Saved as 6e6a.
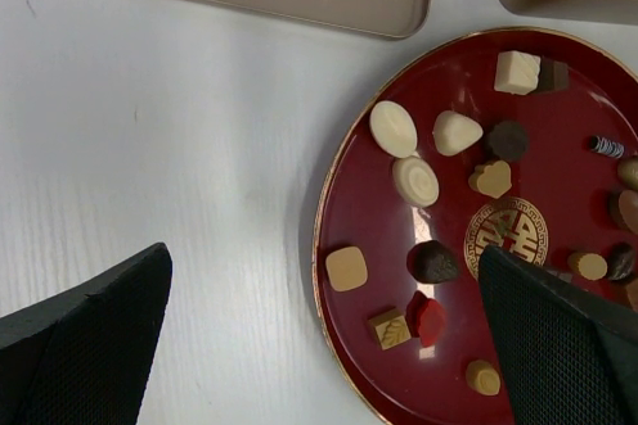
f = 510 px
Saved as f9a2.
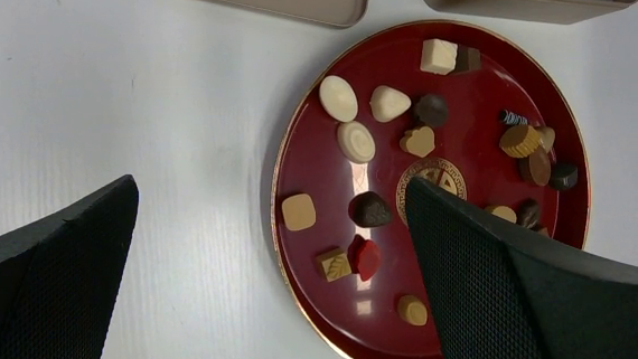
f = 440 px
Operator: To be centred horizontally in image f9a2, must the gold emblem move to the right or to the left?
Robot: Left.
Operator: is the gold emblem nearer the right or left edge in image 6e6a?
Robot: Right.
